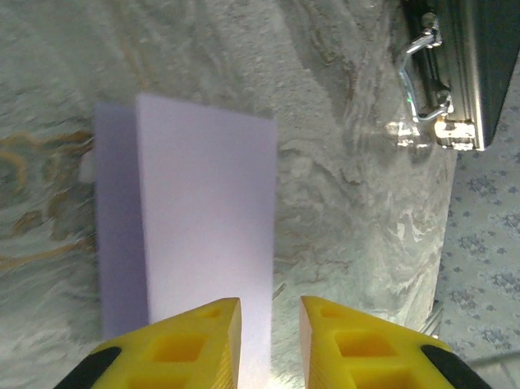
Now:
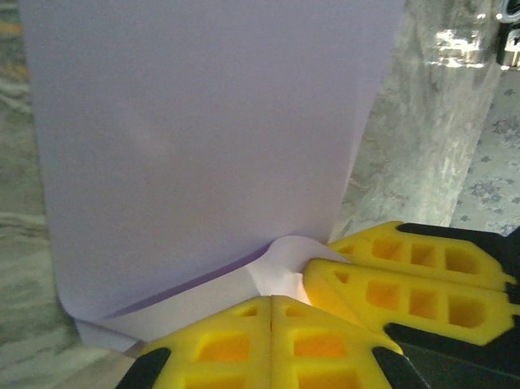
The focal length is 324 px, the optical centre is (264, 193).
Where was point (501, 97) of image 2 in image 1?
[470, 160]
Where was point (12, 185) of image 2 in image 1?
[91, 285]
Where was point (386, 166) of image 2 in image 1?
[312, 244]
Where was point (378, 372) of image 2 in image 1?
on the gripper
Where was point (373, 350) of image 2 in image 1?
on the gripper
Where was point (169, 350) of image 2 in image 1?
on the gripper
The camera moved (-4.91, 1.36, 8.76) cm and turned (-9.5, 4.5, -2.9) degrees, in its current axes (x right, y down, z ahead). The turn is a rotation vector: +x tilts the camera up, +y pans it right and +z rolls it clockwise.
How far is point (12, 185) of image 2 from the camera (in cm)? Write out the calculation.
In image 1: (91, 285)
Lens distortion: small
Without the rotation = (91, 285) rotated by (9.5, -4.5, 2.9) degrees = (60, 222)
Shift in x = 60 - 12 = 48 px
Pixels from centre = 60 - 264 = -204 px
Depth = (focal length × move right - pixels from centre × move ahead) / shift = (324 × (-4.91) - (-204) × 8.76) / 48 = (-1590.84 - (-1787.04)) / 48 = 196.2 / 48 = 4.1 cm
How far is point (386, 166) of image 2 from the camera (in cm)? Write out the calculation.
In image 1: (312, 244)
Lens distortion: small
Without the rotation = (312, 244) rotated by (9.5, -4.5, 2.9) degrees = (285, 191)
Shift in x = 285 - 386 = -101 px
Pixels from centre = 285 - 264 = 21 px
Depth = (focal length × move right - pixels from centre × move ahead) / shift = (324 × (-4.91) - 21 × 8.76) / (-101) = (-1590.84 - 183.96) / (-101) = -1774.8 / (-101) = 17.6 cm
